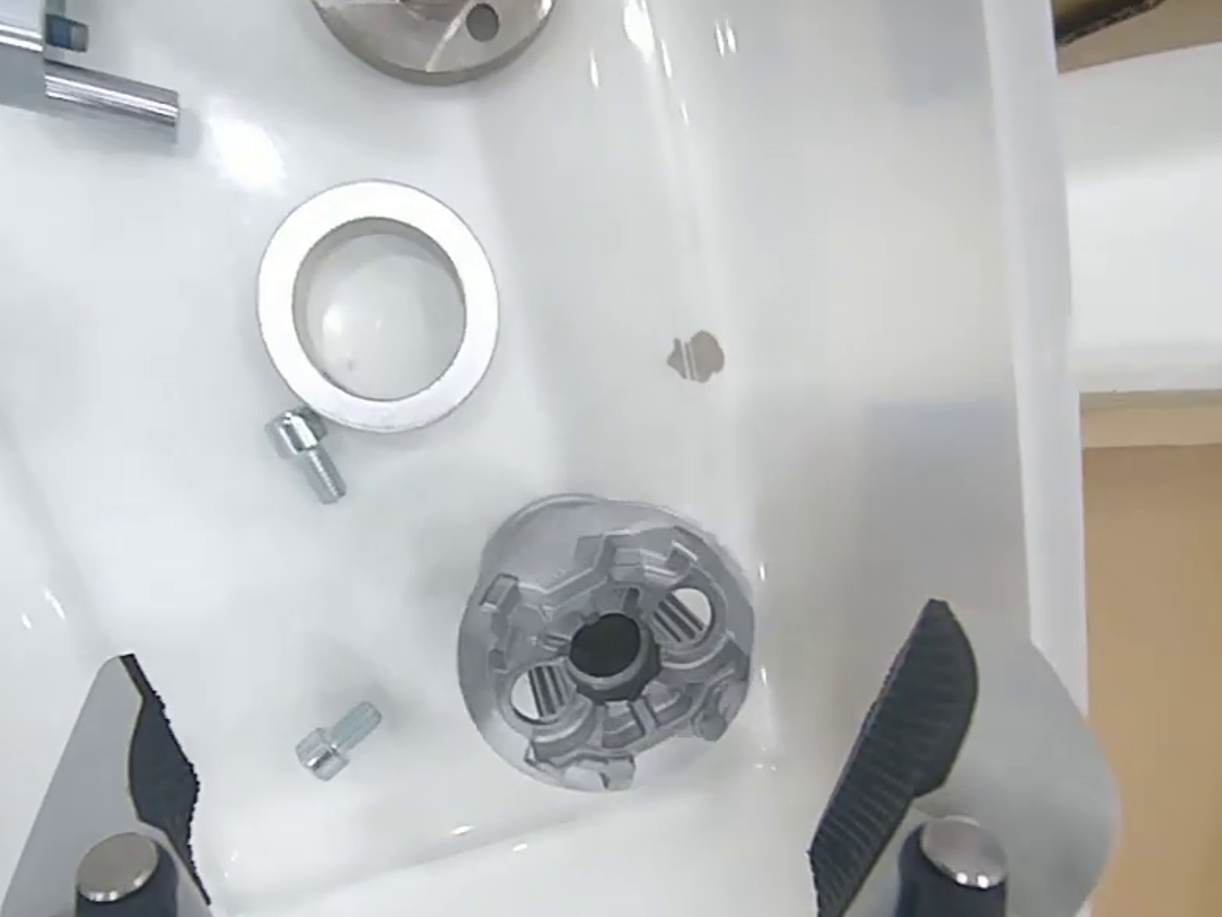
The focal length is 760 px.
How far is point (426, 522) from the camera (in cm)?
19.3
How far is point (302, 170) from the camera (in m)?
0.17
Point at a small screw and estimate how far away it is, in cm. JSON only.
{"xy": [340, 741], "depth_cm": 20.5}
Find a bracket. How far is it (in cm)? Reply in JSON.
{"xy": [40, 19], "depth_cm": 13.6}
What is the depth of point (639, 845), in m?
0.23
